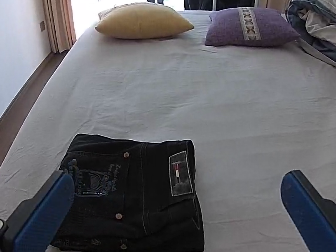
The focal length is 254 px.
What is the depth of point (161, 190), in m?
0.391
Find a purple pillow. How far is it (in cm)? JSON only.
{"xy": [250, 27], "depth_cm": 107.4}
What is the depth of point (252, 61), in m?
0.941
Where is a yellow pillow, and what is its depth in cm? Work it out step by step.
Position in the image: (144, 20)
Opposite edges: (97, 22), (187, 19)
Span in pixels = sqrt((187 - 97)^2 + (22 - 19)^2) = 90 px
Real span ≈ 40.6 cm
Depth = focal length * real span / span in pixels = 254 * 40.6 / 90 = 114.6 cm
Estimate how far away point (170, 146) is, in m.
0.474
